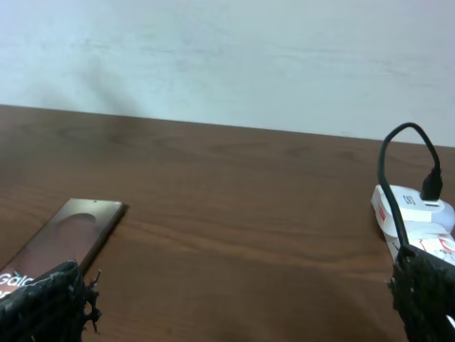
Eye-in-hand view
The phone at x=71, y=237 is positioned to the gripper's left.
The axial distance from the jaws to the phone at x=71, y=237 is 19.4 cm.
